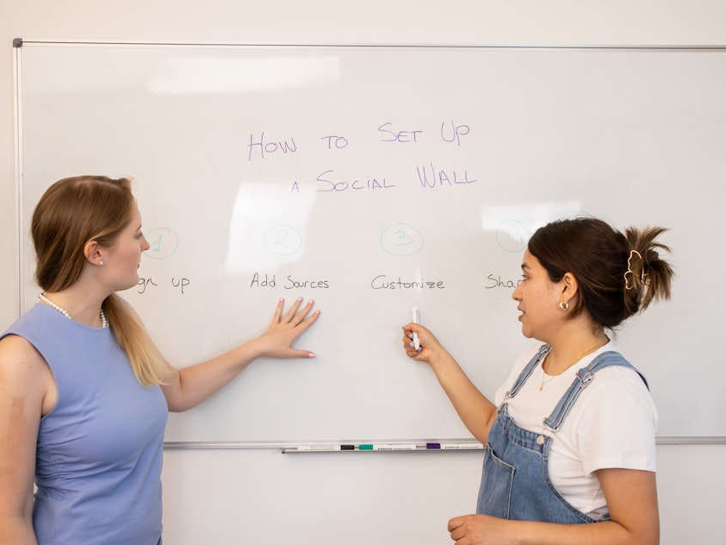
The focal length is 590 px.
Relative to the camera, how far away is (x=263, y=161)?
1.70 meters

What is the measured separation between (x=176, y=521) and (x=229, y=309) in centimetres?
64

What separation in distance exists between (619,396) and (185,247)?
120 cm

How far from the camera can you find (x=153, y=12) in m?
1.71

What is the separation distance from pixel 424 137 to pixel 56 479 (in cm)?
125

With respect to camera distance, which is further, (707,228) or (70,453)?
(707,228)

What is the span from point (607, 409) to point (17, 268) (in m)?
1.59

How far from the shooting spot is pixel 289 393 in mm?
1710

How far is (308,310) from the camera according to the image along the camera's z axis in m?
1.70

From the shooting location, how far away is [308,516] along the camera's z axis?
1.73 metres

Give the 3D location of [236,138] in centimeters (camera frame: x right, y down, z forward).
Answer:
(-37, -39, 170)

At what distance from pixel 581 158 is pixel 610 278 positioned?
2.25 ft

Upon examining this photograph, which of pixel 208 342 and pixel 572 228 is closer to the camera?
pixel 572 228

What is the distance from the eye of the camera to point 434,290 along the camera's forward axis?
5.62ft

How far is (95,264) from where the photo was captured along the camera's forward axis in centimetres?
119

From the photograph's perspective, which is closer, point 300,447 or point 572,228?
point 572,228

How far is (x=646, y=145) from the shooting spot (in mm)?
1735

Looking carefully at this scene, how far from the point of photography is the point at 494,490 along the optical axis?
1.28 metres

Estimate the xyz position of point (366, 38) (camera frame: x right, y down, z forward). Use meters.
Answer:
(0.01, -0.68, 1.73)

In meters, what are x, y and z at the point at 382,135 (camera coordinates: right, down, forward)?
(0.06, -0.40, 1.71)

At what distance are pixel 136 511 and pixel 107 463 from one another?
14 centimetres
